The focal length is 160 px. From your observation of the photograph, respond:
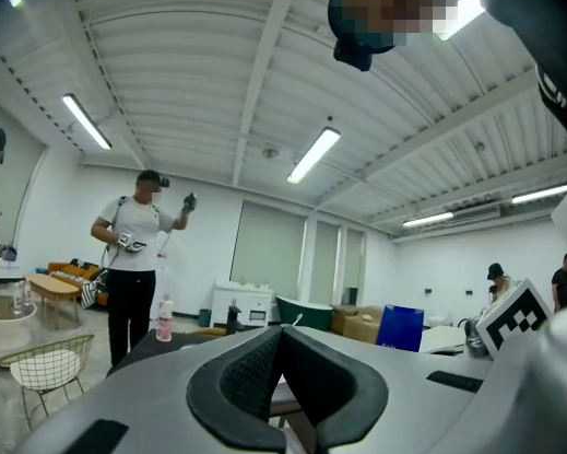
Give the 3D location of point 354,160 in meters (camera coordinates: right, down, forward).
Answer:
(1.035, -0.990, 2.282)

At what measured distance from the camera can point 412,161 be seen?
1.987 m

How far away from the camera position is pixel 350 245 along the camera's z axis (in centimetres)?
402.4

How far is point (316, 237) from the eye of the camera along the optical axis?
3742 mm

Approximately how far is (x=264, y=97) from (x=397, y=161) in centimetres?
170.9

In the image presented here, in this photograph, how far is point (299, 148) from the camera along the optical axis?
2225mm

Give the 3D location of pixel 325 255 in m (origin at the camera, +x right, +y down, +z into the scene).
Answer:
(0.966, 0.648, 3.726)

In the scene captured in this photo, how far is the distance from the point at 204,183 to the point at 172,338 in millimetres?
3121

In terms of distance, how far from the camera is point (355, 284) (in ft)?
12.624

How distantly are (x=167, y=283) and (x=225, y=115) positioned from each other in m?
2.800

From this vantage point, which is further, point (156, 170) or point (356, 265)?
point (356, 265)

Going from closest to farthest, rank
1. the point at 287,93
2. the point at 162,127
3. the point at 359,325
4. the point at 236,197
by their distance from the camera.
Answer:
the point at 287,93 < the point at 162,127 < the point at 359,325 < the point at 236,197

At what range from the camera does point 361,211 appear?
12.750 ft

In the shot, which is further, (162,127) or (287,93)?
(162,127)

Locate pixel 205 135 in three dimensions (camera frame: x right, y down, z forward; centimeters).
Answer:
(-107.2, -132.5, 208.2)

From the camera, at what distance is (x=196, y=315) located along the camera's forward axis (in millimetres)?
2487

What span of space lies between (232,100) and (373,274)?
4.596 m

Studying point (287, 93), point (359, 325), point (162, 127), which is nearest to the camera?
point (287, 93)

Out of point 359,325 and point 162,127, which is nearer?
point 162,127

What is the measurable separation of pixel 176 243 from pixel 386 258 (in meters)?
5.195

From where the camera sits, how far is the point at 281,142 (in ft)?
7.096

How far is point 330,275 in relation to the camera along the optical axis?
12.033 feet

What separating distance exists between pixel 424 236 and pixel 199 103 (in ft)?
17.120
